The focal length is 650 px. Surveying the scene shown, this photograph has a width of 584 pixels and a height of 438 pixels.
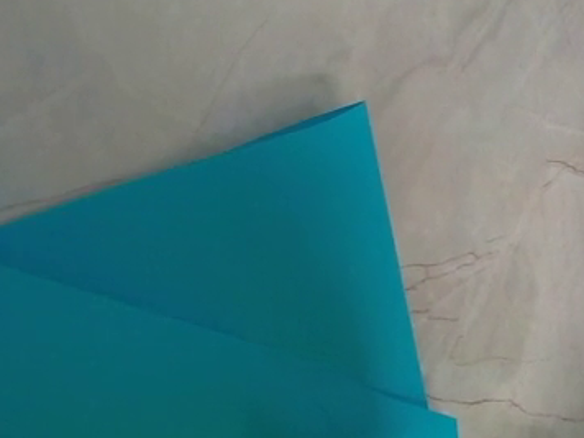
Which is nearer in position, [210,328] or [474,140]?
[210,328]

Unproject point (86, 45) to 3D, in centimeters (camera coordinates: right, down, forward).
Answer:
(-2.2, -1.9, 7.3)

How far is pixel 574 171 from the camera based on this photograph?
131 millimetres

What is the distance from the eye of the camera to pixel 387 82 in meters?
0.10

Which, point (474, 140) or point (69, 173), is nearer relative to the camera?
point (69, 173)

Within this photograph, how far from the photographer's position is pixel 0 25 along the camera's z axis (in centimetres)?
6.9

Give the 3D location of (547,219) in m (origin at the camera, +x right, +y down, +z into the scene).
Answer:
(0.052, 0.000, 0.127)

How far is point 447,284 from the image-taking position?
0.11 m

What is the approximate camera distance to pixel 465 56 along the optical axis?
10.7cm

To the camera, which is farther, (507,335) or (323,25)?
(507,335)

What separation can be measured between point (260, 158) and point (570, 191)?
7.7 cm

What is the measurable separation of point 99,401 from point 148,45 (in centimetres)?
4.2

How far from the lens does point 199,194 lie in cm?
8.1

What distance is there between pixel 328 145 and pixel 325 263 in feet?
0.06

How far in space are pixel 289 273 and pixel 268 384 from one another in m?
0.02

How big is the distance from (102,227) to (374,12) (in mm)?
50

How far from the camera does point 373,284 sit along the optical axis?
3.87 inches

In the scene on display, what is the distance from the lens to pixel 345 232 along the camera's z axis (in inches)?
3.70

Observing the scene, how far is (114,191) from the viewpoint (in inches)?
3.01

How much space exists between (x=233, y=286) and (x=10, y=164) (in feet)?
0.10

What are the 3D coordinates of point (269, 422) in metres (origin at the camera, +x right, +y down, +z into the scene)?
(-0.003, 0.029, 0.091)
